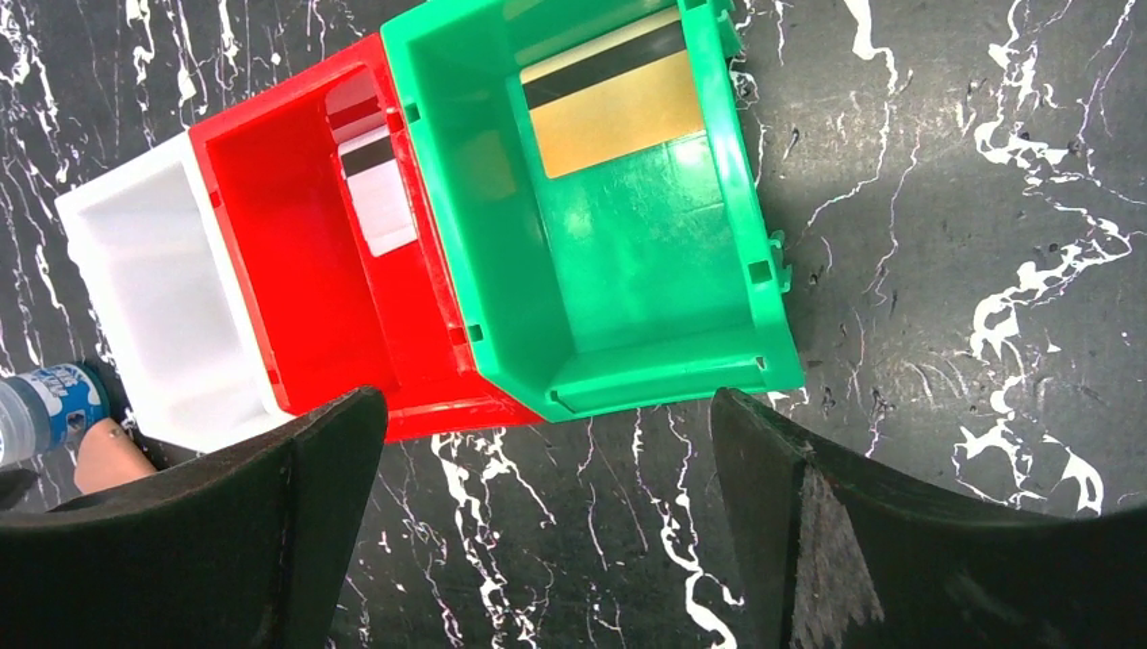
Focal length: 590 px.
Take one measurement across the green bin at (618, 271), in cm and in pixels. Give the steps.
Real size ≈ 11.7 cm
Edges: (440, 232), (746, 163)
Apparent size = √((746 - 440)² + (232 - 163)²) = 314 px
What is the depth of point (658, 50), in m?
0.260
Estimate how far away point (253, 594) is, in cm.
8.8
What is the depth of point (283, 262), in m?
0.298
